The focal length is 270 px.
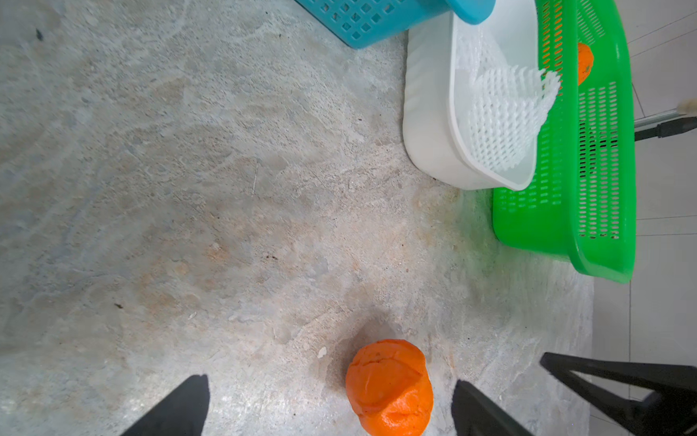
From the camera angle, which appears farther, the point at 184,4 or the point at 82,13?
the point at 184,4

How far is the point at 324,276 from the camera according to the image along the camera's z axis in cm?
21.0

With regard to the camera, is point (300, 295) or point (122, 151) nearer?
point (122, 151)

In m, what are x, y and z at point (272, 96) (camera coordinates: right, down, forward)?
(-0.056, -0.082, 0.195)

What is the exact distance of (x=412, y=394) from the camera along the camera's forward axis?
18.0 centimetres

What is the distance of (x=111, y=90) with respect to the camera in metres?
0.141

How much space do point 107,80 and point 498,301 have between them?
43.7 centimetres

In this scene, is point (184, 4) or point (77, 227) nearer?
point (77, 227)

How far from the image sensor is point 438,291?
29.3 centimetres

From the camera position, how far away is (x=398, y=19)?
0.198 metres

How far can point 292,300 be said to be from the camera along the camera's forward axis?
193mm

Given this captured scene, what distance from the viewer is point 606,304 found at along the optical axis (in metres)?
0.636

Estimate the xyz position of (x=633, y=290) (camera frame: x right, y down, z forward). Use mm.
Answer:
(627, 152, 616)

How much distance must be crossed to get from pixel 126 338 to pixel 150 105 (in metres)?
0.124

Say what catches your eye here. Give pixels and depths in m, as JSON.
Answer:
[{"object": "orange", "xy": [390, 390], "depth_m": 0.180}]

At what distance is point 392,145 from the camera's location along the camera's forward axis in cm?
26.6

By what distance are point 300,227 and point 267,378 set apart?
0.337 feet

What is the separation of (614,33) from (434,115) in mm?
444
